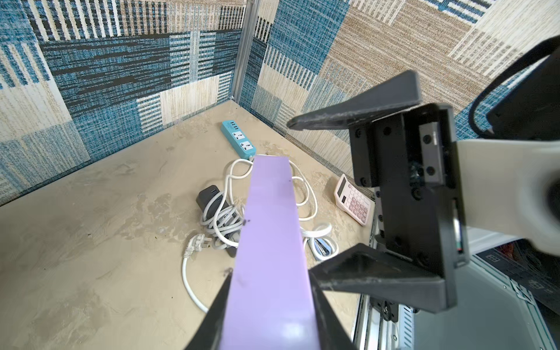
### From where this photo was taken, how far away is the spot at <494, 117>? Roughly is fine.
6 in

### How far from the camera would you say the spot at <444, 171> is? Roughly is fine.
5 in

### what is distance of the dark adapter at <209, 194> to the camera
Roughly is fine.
18 in

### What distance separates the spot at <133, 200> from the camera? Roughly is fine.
18 in

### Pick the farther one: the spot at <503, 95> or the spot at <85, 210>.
The spot at <503, 95>

